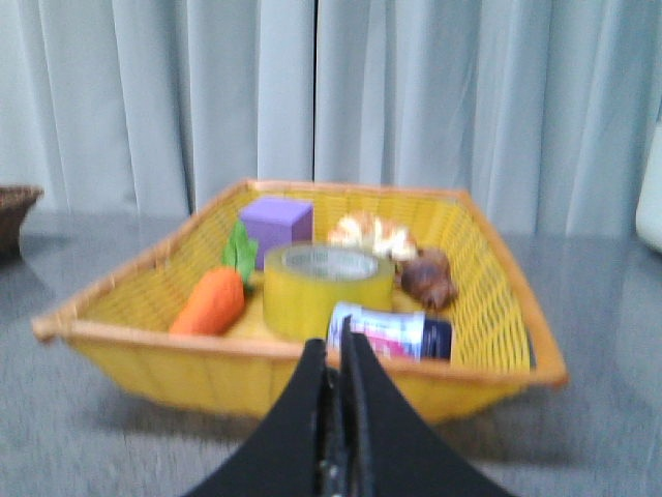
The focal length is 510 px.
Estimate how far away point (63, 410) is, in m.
0.322
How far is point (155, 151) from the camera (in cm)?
78.1
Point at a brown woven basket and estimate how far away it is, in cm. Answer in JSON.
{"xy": [19, 197], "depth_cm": 59.3}
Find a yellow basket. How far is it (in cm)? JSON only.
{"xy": [246, 370], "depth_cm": 27.7}
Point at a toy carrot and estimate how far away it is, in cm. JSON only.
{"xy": [217, 300], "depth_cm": 40.4}
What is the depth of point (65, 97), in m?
0.774
